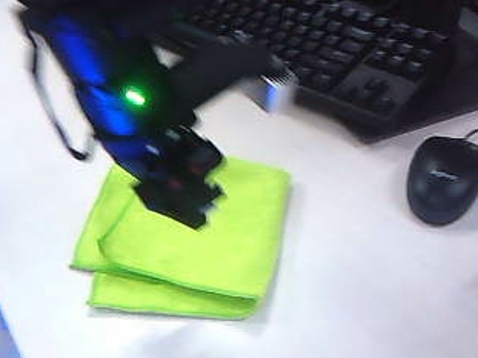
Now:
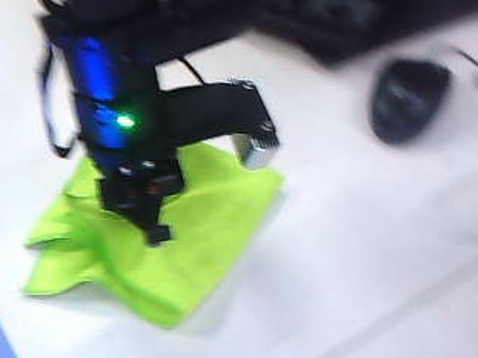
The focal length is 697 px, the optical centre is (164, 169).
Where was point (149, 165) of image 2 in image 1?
moved
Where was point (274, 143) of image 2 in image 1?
moved
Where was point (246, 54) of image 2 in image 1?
[282, 127]
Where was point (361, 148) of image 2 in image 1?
[398, 226]
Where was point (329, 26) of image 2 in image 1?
[367, 103]
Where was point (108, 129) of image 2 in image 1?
moved
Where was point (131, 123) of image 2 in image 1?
moved
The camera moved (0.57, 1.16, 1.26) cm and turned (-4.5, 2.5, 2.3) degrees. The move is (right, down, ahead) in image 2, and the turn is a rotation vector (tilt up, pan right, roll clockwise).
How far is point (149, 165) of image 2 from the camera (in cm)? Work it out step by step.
Match in image 1: it moved, so can't triangulate
Depth by eye ~ 45.1 cm
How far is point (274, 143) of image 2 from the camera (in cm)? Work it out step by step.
Match in image 1: it moved, so can't triangulate
Depth by eye ~ 45.9 cm
